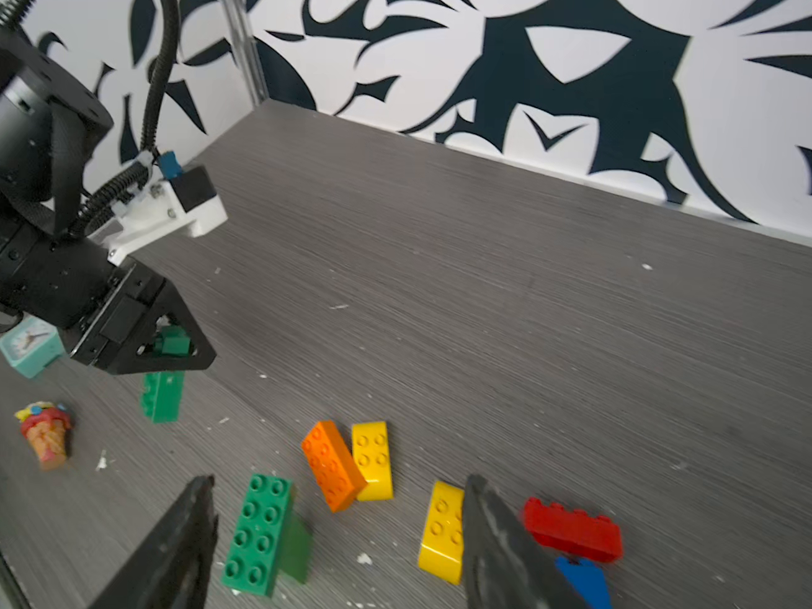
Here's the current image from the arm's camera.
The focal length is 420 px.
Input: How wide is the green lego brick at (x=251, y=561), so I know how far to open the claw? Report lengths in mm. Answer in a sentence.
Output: A gripper closing on the green lego brick at (x=251, y=561) needs an opening of about 31 millimeters.
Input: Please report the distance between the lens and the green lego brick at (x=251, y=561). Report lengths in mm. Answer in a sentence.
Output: The estimated depth of the green lego brick at (x=251, y=561) from the camera is 272 millimeters.
